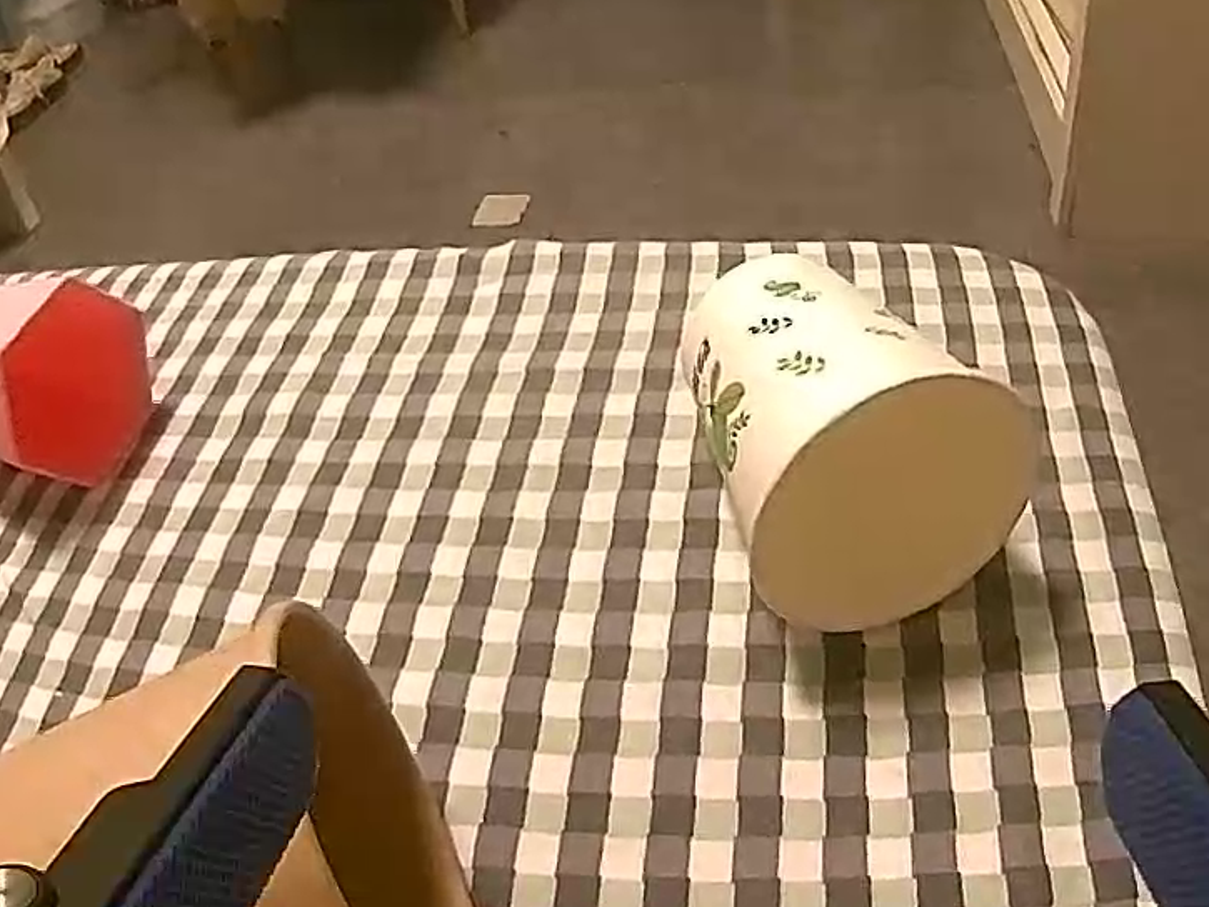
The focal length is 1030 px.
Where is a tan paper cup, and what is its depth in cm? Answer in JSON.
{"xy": [876, 467], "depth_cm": 21.6}
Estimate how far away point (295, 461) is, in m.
0.299
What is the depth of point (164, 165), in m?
1.611
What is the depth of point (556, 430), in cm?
30.3
